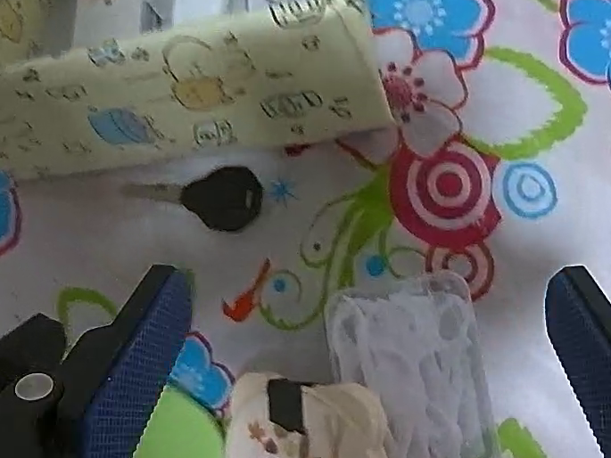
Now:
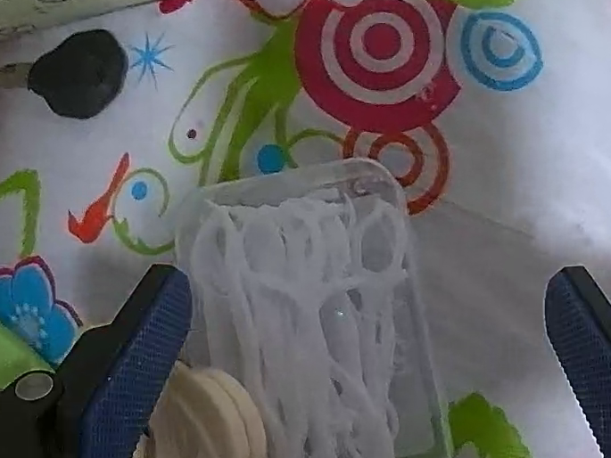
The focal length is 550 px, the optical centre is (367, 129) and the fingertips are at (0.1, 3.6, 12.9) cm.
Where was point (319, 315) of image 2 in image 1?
[419, 368]
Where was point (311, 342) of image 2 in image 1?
[414, 385]
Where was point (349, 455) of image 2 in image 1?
[435, 456]
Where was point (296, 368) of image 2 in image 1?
[404, 403]
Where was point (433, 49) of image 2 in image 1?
[483, 190]
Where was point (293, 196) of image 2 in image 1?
[394, 292]
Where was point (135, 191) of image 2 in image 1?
[275, 285]
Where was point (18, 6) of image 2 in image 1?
[179, 146]
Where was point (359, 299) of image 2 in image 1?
[439, 358]
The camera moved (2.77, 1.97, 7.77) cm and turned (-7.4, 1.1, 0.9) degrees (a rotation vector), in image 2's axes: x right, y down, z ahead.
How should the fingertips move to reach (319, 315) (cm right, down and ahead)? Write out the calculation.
In image 1: (419, 368)
Lens distortion: too large to triangulate
Depth by eye ≈ 12.5 cm
Right of the camera ≈ -1.1 cm
Down from the camera ≈ 4.4 cm
Offset = (right, down, depth) − fingertips = (-1.1, 4.4, 12.5) − (0.1, 3.6, 12.9) = (-1.2, 0.8, -0.4) cm
Is that point where the fingertips would close? yes
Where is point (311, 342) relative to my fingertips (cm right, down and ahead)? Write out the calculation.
In image 1: (414, 385)
Lens distortion: too large to triangulate
Depth by eye ≈ 12.1 cm
Right of the camera ≈ -1.3 cm
Down from the camera ≈ 5.0 cm
Offset = (right, down, depth) − fingertips = (-1.3, 5.0, 12.1) − (0.1, 3.6, 12.9) = (-1.4, 1.4, -0.8) cm
Is that point where the fingertips would close? maybe
